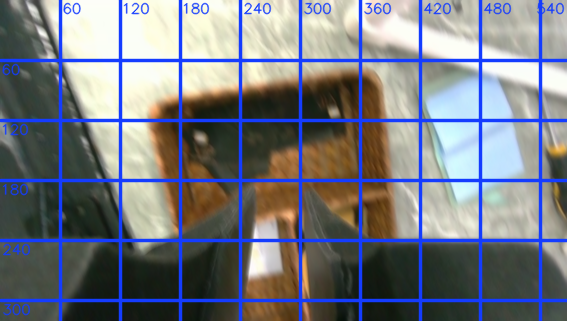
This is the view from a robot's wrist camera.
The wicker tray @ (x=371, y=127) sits 15.6 centimeters from the gripper's fingertips.
